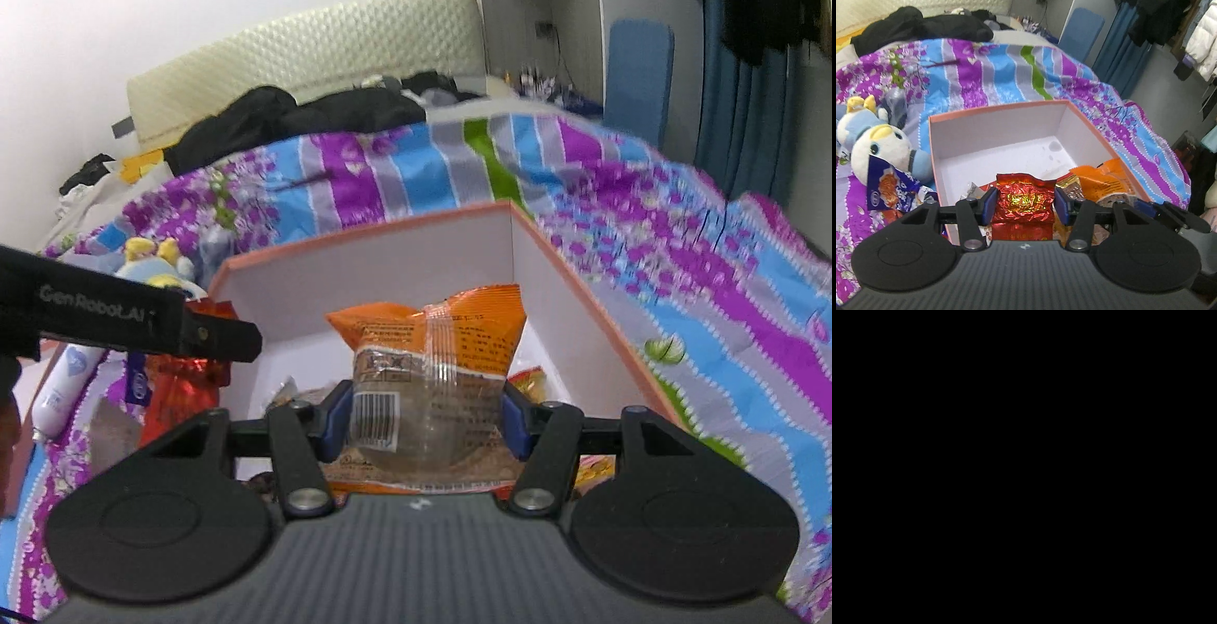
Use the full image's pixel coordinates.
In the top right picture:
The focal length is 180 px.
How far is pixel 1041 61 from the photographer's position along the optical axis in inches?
24.65

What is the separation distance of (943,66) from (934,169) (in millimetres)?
393

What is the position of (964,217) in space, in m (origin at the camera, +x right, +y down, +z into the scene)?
(-0.030, 0.033, 0.080)

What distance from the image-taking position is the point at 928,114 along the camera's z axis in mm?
394

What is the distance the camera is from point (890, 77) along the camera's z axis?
0.362 meters

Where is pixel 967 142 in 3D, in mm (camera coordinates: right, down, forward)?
(-124, -15, 359)

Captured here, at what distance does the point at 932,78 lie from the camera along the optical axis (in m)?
0.431

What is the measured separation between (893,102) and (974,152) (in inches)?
9.59

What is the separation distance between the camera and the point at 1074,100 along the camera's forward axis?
2.015 ft

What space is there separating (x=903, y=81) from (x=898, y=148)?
26.8 centimetres

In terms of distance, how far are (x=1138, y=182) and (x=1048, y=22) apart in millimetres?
1951

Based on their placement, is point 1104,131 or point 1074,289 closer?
point 1074,289

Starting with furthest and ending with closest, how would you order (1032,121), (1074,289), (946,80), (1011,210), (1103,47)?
(1103,47)
(946,80)
(1032,121)
(1011,210)
(1074,289)

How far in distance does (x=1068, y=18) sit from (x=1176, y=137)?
176.1cm

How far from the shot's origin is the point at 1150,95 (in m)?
1.686

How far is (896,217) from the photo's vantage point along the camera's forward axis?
0.764 ft

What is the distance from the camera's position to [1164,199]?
39.3 centimetres

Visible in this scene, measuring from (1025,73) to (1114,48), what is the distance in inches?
74.48

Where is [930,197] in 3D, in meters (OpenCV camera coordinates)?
(-0.139, 0.070, 0.229)

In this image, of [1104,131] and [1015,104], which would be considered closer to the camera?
[1015,104]

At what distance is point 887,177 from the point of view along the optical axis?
0.731 ft

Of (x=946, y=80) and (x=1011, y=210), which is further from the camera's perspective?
(x=946, y=80)

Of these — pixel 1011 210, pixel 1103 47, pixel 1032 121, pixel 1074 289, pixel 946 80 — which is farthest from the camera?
pixel 1103 47
